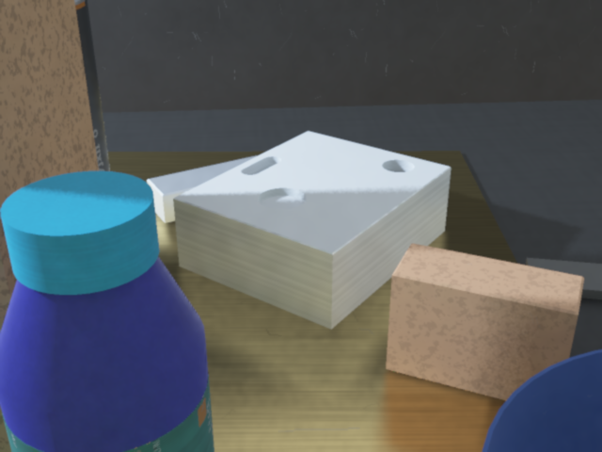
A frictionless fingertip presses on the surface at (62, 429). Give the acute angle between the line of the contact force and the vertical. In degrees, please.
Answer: approx. 90°
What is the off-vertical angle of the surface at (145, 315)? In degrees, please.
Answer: approx. 24°
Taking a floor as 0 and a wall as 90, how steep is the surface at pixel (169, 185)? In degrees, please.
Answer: approx. 0°
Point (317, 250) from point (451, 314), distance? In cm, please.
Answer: approx. 6.2 centimeters
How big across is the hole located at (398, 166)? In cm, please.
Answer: approx. 1.6 centimeters
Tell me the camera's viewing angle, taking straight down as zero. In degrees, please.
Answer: approx. 62°
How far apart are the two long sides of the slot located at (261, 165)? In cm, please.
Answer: approx. 1.0 centimeters
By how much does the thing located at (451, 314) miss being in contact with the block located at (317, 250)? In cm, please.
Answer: approx. 2.7 centimeters
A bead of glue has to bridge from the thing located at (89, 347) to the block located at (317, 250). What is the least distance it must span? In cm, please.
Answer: approx. 10.7 centimeters
